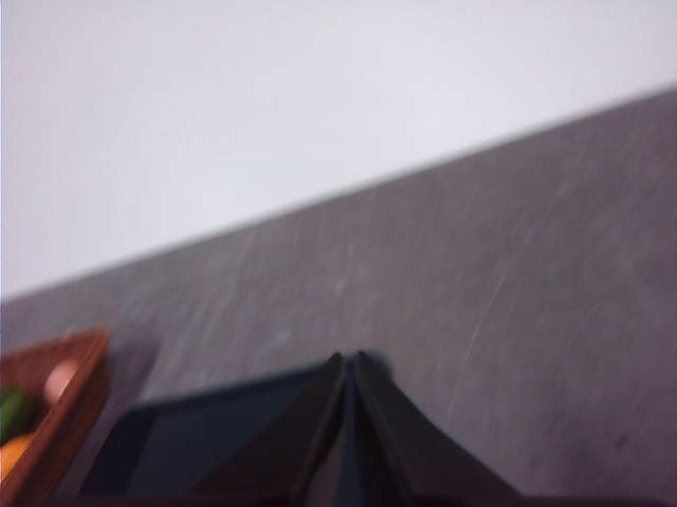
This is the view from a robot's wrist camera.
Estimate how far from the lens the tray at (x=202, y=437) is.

39.6 centimeters.

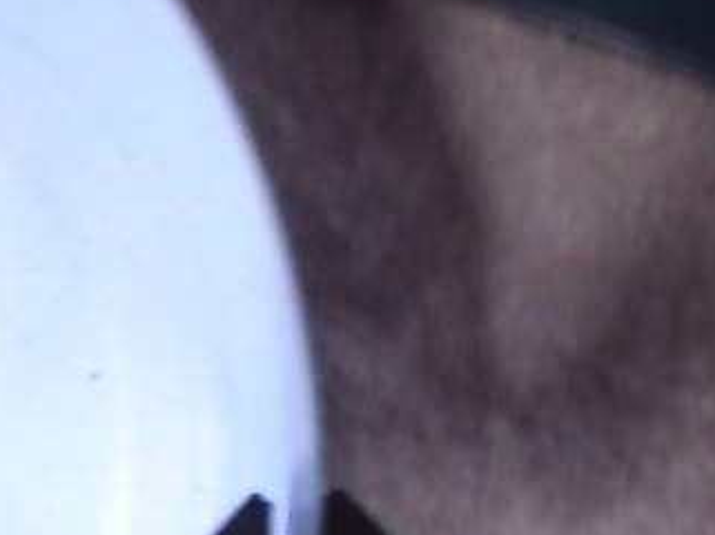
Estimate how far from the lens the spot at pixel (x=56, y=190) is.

14.7 centimeters.

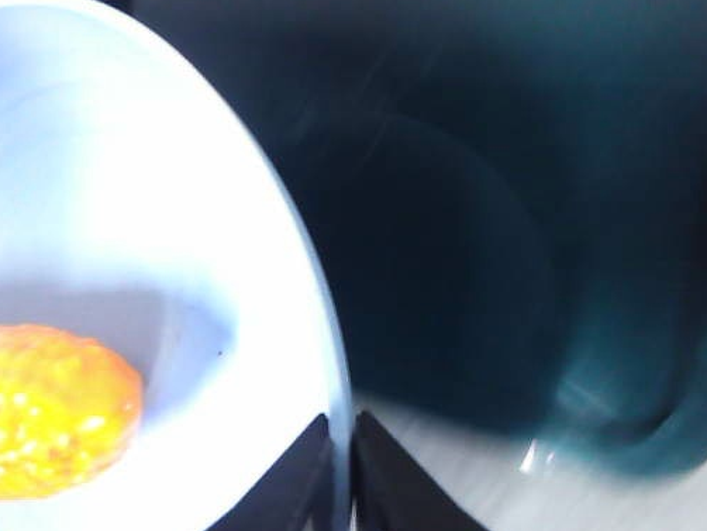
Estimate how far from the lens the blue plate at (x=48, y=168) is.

18.0 centimeters.

